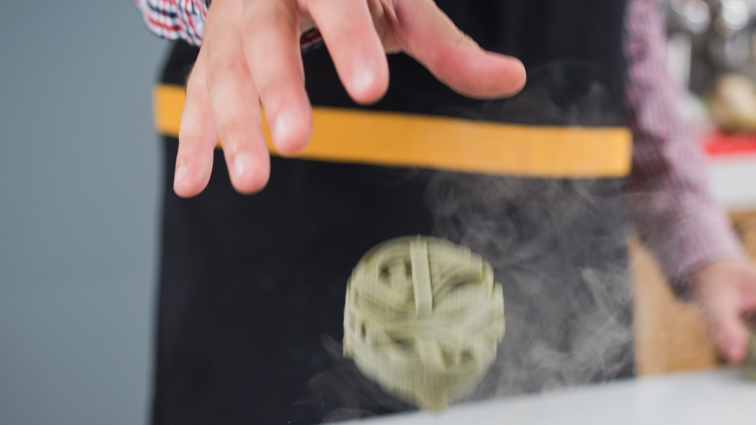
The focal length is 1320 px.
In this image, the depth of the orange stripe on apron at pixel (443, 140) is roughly 1069 millimeters.
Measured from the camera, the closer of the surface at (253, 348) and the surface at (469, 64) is the surface at (469, 64).
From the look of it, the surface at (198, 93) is 650 millimeters from the camera.
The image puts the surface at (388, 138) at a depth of 1053 millimeters.
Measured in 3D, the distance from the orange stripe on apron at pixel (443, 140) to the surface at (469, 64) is 419 millimeters.
